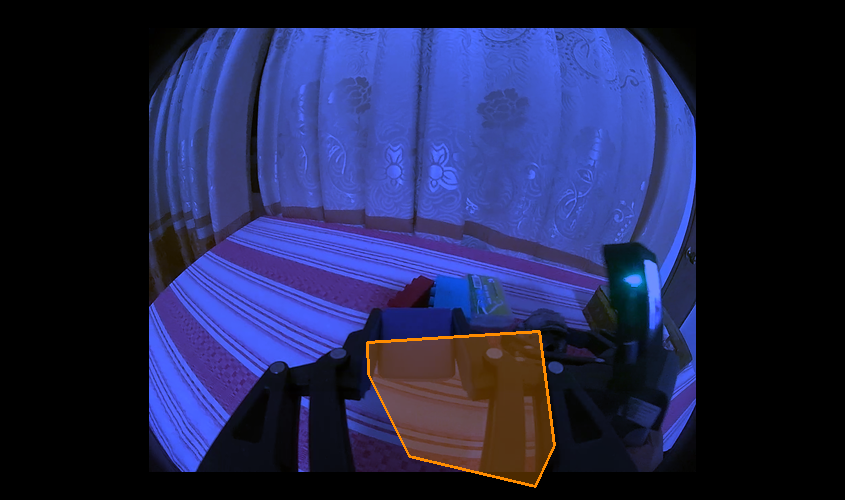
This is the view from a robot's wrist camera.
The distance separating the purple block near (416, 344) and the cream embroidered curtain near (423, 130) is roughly 30.4 cm.
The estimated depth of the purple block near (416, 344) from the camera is 10.2 cm.
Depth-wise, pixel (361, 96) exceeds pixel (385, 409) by 13.5 cm.
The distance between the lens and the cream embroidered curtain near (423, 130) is 28.0 cm.
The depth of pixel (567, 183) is 29.3 cm.
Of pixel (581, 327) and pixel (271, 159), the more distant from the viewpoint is pixel (271, 159).
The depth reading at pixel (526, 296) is 27.9 cm.
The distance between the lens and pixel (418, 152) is 30.7 cm.
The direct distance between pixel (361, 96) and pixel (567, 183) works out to 40.0 cm.
